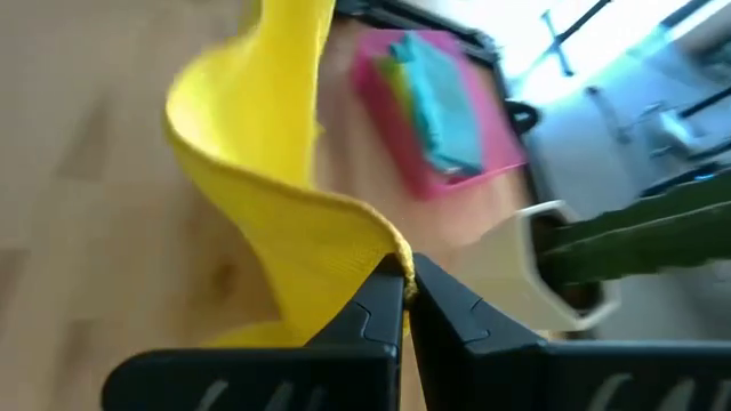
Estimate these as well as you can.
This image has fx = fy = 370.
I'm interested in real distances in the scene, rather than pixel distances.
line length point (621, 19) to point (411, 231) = 187 in
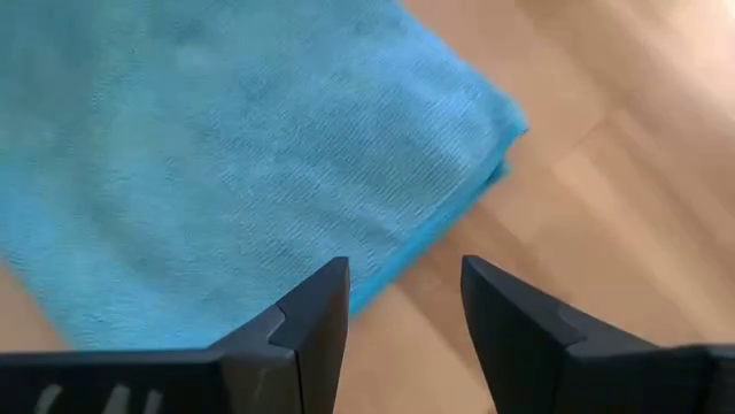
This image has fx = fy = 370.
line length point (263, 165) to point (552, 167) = 5 in
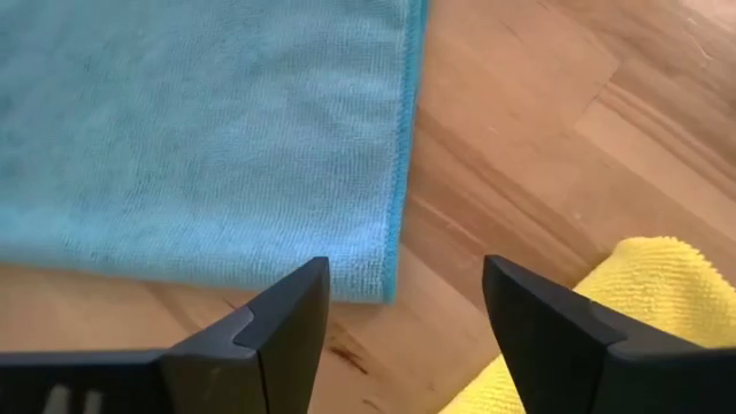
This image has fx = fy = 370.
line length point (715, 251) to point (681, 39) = 4 in
